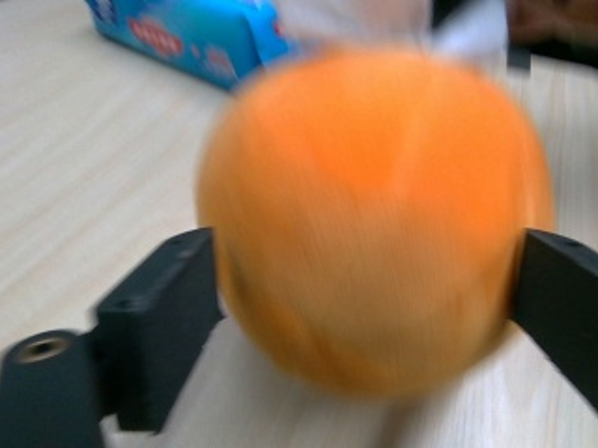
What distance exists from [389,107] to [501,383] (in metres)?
0.123

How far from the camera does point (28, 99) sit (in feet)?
0.978

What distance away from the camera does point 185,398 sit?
0.154 m

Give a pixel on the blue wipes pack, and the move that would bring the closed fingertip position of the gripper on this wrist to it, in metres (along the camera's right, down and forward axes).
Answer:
[185,34], offset (-0.100, -0.144, 0.186)

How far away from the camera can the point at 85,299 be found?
0.184 meters

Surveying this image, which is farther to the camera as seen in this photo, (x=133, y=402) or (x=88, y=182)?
(x=88, y=182)

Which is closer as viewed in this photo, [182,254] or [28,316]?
[182,254]

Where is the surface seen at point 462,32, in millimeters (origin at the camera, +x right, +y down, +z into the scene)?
(54, -63, 129)

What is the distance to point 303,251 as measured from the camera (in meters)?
0.097

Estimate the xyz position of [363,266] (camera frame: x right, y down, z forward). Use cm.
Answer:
(1.5, 1.0, 9.5)

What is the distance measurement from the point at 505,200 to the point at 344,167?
38 mm

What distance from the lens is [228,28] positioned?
0.887 feet

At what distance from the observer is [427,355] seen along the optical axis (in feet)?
0.329

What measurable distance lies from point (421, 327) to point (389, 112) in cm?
5.4

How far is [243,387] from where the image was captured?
15.6 cm

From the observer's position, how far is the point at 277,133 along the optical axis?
0.311ft

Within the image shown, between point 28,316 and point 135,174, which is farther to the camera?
point 135,174
